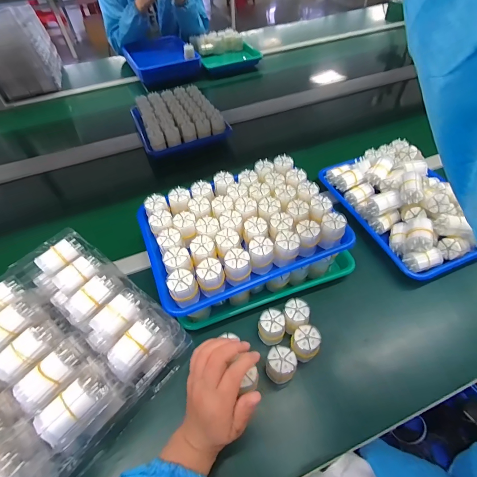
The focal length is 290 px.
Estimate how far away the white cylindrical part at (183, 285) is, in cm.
43.2
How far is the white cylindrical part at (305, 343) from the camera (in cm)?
43.6
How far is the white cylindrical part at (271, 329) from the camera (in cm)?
45.5
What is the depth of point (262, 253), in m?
0.442
